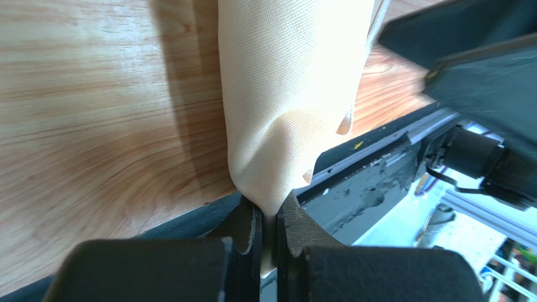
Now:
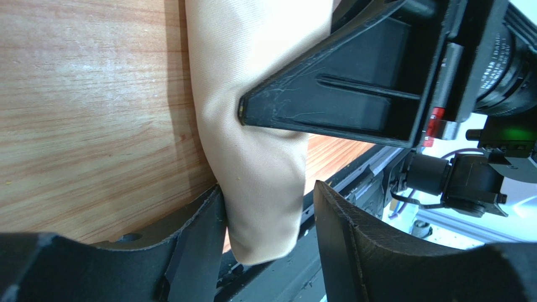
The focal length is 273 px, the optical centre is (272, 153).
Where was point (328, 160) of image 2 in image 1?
[366, 112]
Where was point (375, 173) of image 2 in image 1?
[412, 142]
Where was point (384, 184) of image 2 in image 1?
[418, 156]
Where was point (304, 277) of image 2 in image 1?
hidden
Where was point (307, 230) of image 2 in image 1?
[327, 189]
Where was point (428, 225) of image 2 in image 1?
[452, 210]
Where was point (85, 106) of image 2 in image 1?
out of view
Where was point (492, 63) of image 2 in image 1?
out of view
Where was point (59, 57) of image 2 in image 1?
out of view
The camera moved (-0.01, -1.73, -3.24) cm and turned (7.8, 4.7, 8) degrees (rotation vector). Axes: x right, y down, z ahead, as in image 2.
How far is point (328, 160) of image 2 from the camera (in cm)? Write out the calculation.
Match in image 1: (366, 112)
Lens distortion: small
Corrected for the turn = (366, 112) rotated by (-7.8, -4.7, -8) degrees = (337, 139)
Disparity in y = 139 - 160 = -21 px
Pixels from centre = 139 - 153 = -14 px
Depth = (focal length * move down - pixels from centre * move ahead) / disparity = (273 * (-1.73) - (-14) * (-3.24)) / (-21) = (-472.29 - 45.36) / (-21) = -517.65 / (-21) = 24.6 cm
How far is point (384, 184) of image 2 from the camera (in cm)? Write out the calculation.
Match in image 1: (418, 156)
Lens distortion: small
Corrected for the turn = (418, 156) rotated by (-7.8, -4.7, -8) degrees = (393, 174)
Disparity in y = 174 - 184 = -10 px
Pixels from centre = 174 - 153 = 21 px
Depth = (focal length * move down - pixels from centre * move ahead) / disparity = (273 * (-1.73) - 21 * (-3.24)) / (-10) = (-472.29 - (-68.04)) / (-10) = -404.25 / (-10) = 40.4 cm
